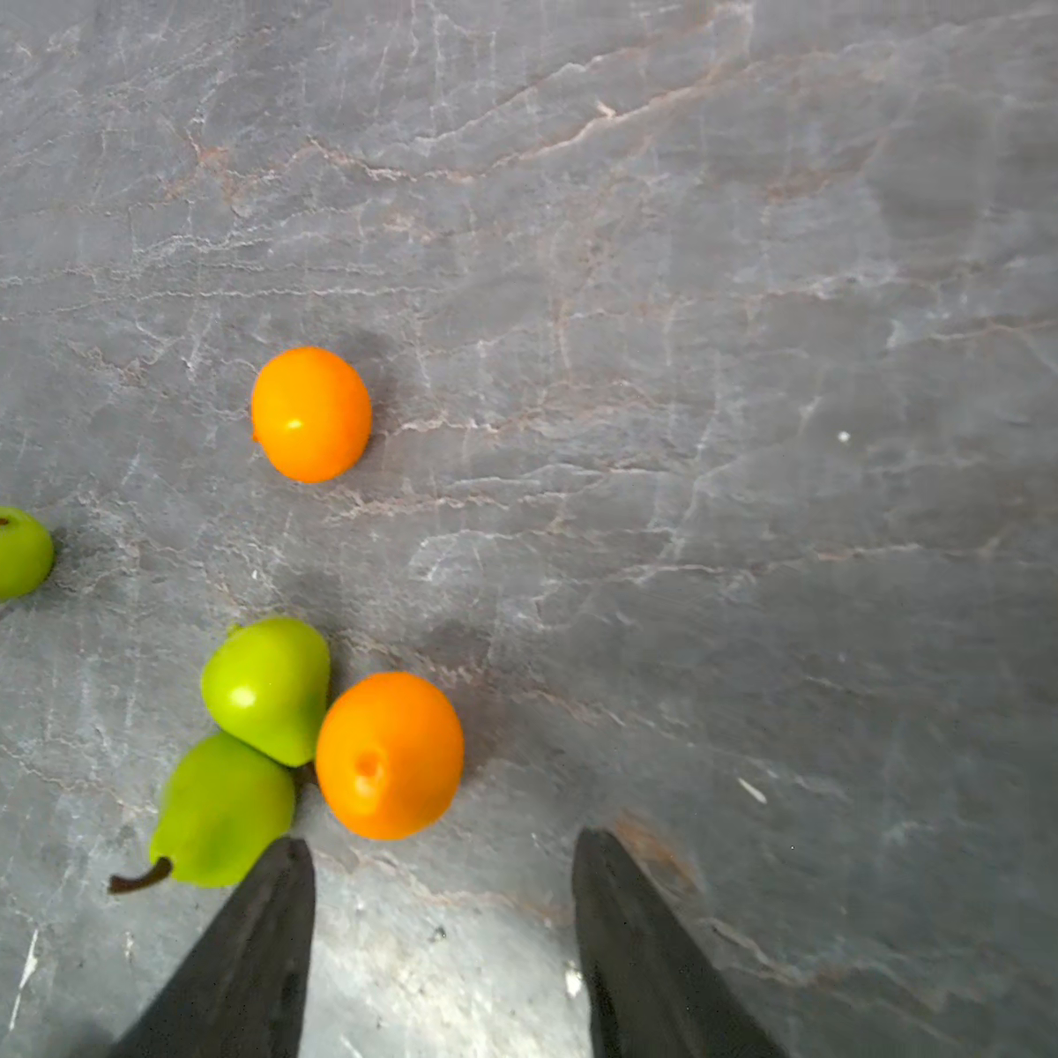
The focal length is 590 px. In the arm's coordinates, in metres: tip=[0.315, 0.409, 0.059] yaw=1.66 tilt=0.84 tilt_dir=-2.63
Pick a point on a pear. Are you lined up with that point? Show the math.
Pear: pixel (268, 686)
Spot straight below the gripper: (518, 815)
Offset right in the image ≈ -0.052 m
Offset up in the image ≈ 0.027 m
Image right, in the arm's axes = (cos(yaw), sin(yaw)) = (cos(1.66), sin(1.66)) = (-0.089, 0.996)
Image up, in the arm's axes = (-sin(yaw), cos(yaw)) = (-0.996, -0.089)
Move = offset right × image right + offset up × image up = -0.052 × (-0.089, 0.996) + 0.027 × (-0.996, -0.089) = (-0.022, -0.054) m
Goal = tip + move = (0.315, 0.409) + (-0.022, -0.054) = (0.293, 0.355) m
Length of the move = √((-0.022)² + (-0.054)²) = 0.058 m
Lined up (within 0.02 m)? 0.058 ≥ 0.02, so no
